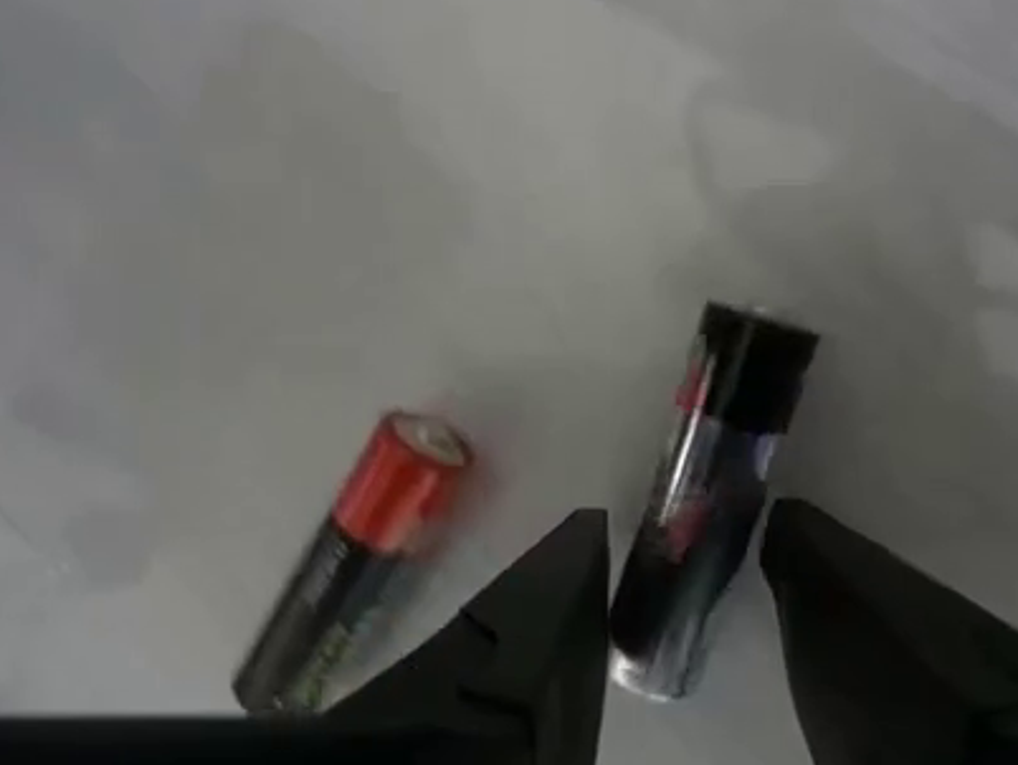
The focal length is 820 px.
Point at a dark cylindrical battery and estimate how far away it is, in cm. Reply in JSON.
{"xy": [707, 482], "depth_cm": 9.2}
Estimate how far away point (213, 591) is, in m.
0.13
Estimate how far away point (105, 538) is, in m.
0.13
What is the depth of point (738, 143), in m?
0.10
